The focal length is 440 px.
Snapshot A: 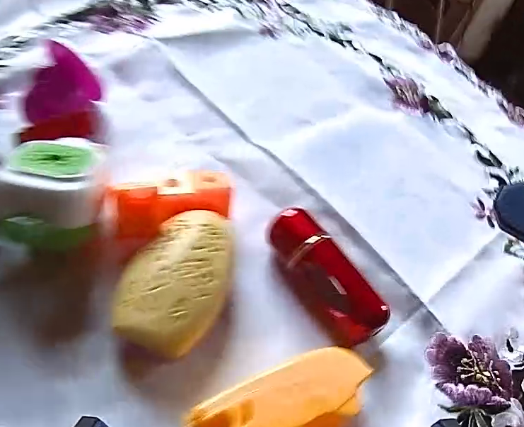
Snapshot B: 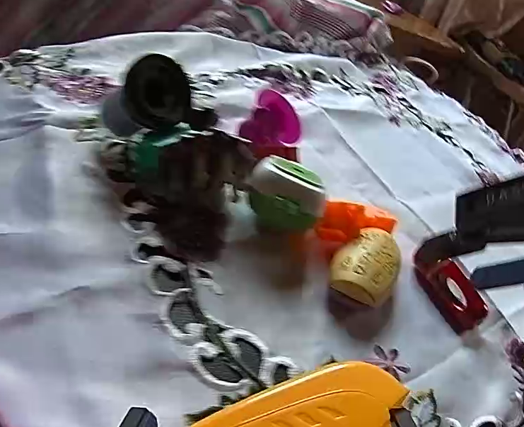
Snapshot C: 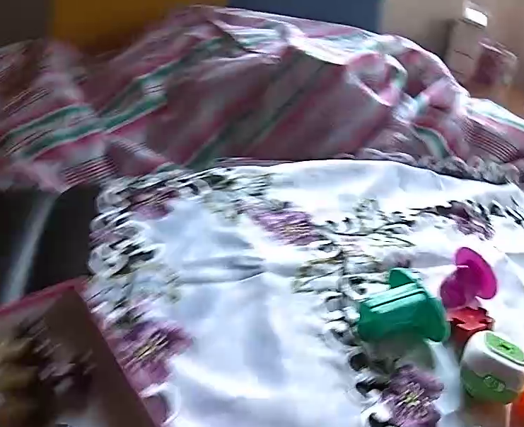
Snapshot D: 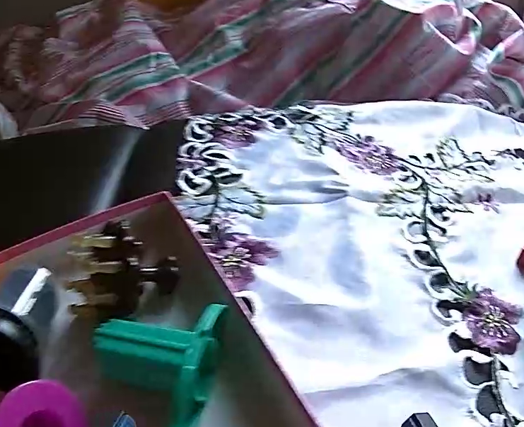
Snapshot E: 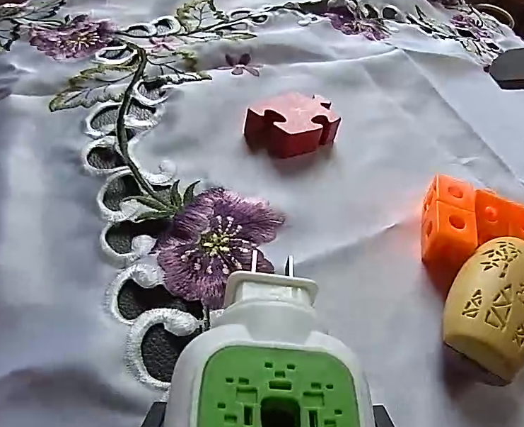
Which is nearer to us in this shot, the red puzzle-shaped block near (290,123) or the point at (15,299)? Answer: The nearer one is the point at (15,299).
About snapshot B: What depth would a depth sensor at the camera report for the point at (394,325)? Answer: 26.2 cm or so.
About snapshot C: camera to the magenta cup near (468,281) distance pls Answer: 34.9 cm from the camera.
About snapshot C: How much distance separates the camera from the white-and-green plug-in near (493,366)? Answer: 24.8 cm.
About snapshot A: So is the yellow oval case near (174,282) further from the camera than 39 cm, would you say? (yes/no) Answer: No.
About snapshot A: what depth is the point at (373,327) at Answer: Estimated at 18.8 cm.
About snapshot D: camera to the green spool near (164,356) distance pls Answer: Around 19.1 cm.
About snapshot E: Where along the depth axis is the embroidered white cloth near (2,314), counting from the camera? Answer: About 12.8 cm.
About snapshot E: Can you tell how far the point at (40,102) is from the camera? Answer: The camera is 21.4 cm from the point at (40,102).
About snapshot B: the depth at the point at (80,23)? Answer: I'd say 54.9 cm.
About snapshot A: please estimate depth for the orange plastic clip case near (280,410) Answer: About 14.0 cm.
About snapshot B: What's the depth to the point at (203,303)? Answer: 23.4 cm.
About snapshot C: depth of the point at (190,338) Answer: It's about 29.1 cm away.
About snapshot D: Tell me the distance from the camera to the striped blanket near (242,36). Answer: I'd say 68.6 cm.
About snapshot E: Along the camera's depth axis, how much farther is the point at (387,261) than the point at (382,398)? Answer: 4.3 cm more distance.
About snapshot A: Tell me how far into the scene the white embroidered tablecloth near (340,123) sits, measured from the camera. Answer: About 32.6 cm from the camera.
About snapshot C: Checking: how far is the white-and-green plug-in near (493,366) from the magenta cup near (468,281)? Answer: About 11.2 cm, straight-line.
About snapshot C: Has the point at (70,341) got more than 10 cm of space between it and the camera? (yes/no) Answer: Yes.
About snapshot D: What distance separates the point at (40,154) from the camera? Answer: Around 44.9 cm.
